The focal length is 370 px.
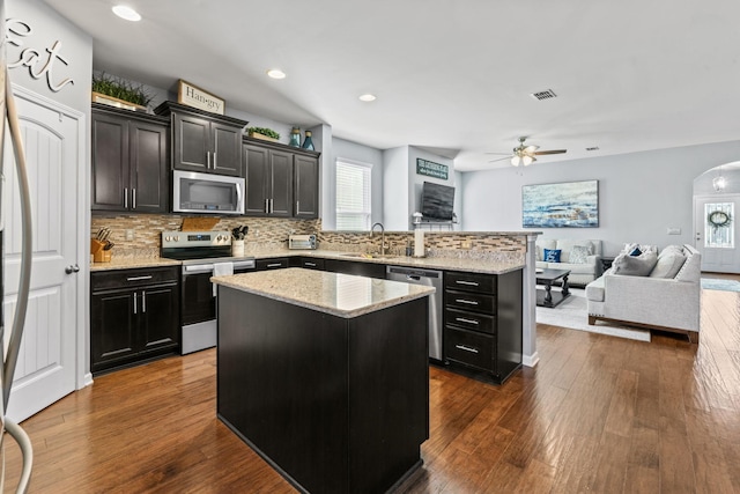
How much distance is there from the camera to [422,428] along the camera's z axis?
6.24ft

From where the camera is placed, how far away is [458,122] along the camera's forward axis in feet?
17.3

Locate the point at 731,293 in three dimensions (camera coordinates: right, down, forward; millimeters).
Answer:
(6293, 806, 6383)

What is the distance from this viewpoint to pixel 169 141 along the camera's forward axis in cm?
357

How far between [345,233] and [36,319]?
10.4 ft

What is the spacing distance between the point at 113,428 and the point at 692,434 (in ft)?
11.2

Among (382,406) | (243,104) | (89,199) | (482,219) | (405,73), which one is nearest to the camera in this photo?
(382,406)

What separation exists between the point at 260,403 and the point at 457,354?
1.72 m

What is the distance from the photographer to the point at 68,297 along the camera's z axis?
2.66 m

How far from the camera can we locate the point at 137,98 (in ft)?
11.5

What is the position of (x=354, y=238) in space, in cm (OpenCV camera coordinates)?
(-20, -11, 479)

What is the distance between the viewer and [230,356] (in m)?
2.17

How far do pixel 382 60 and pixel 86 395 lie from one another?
140 inches

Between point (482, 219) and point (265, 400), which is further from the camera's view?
point (482, 219)

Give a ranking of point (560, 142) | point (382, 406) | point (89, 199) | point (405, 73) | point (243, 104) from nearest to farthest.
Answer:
1. point (382, 406)
2. point (89, 199)
3. point (405, 73)
4. point (243, 104)
5. point (560, 142)

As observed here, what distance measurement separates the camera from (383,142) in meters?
6.46

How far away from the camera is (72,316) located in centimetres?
270

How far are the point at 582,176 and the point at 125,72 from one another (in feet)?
27.9

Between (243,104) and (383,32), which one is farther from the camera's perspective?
(243,104)

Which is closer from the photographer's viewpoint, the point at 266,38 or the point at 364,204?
the point at 266,38

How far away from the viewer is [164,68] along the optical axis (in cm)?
346

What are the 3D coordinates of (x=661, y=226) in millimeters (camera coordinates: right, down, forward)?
(5860, -418, 7355)

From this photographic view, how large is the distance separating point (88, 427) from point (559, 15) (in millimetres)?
4124
